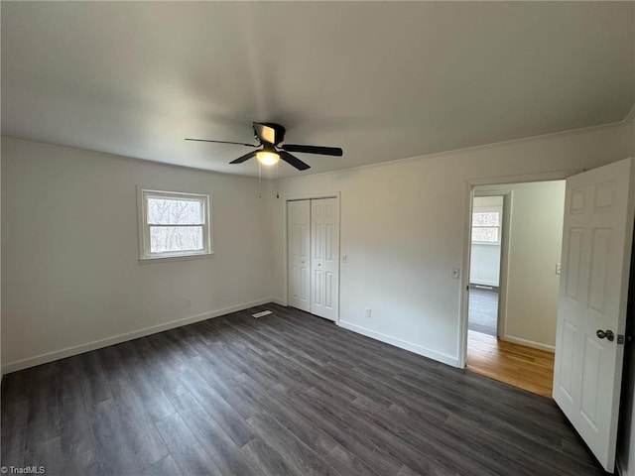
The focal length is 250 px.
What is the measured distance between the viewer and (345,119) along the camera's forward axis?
207 cm

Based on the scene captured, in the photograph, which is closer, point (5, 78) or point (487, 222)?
point (5, 78)

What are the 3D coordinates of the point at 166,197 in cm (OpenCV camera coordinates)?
(-229, -61, 381)

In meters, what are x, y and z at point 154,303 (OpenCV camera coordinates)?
(-2.37, 0.96, 3.67)

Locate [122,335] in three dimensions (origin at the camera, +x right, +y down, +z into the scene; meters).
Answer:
(-2.62, 1.31, 3.39)

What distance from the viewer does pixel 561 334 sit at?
2248 millimetres

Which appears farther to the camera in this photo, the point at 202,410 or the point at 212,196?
the point at 212,196

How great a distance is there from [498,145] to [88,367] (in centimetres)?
502

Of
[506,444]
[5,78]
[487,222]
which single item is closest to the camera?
[5,78]

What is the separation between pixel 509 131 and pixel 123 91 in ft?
10.1

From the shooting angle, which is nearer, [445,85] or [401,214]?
[445,85]

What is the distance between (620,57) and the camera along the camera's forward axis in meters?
1.26

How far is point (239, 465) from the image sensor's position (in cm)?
169

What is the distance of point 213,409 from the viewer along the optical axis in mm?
2201

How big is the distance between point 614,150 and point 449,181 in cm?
125

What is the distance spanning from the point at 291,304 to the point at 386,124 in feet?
12.3

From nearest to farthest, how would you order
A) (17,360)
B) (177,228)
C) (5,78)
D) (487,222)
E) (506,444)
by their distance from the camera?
(5,78) → (506,444) → (17,360) → (177,228) → (487,222)

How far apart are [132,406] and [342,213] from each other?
325cm

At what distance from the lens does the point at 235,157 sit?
3.27m

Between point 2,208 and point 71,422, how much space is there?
7.34ft

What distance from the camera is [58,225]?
9.48 ft

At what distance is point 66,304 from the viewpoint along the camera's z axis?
2980mm

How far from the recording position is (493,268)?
250 inches
